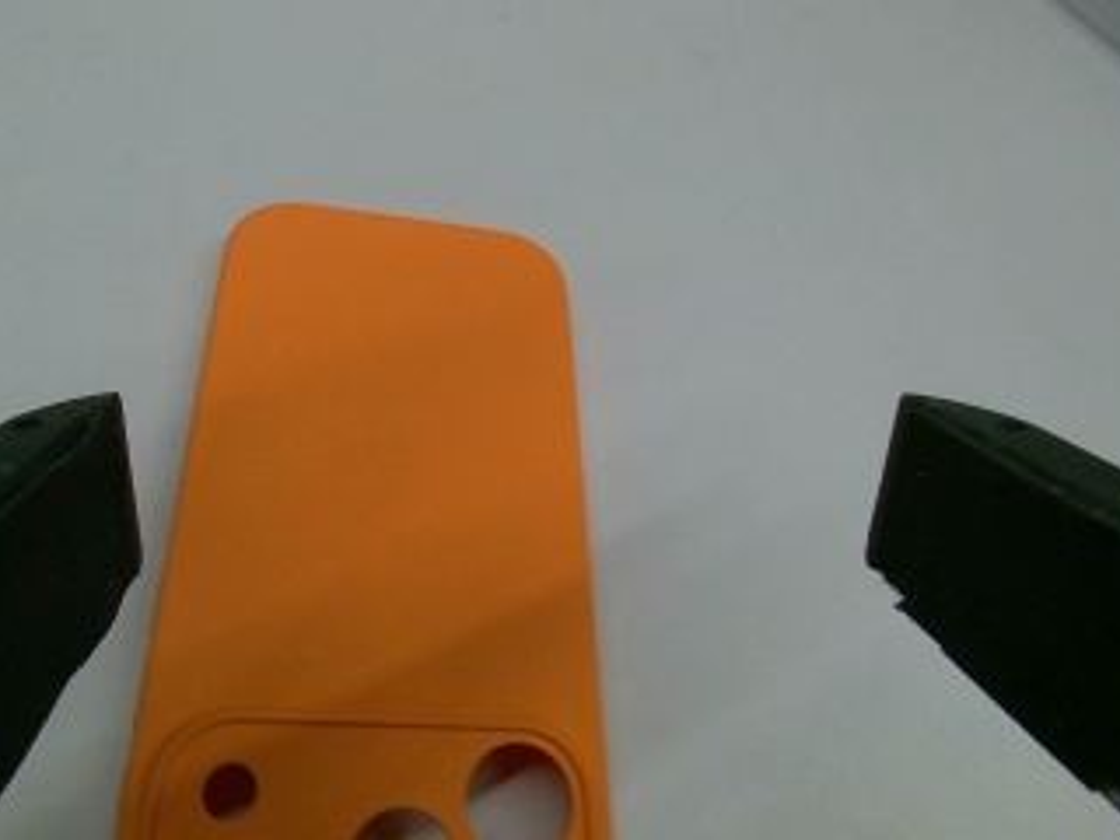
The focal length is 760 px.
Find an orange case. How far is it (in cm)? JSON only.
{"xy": [376, 631], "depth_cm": 12.7}
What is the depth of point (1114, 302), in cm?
22.6
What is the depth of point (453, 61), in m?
0.219
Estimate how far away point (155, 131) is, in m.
0.185
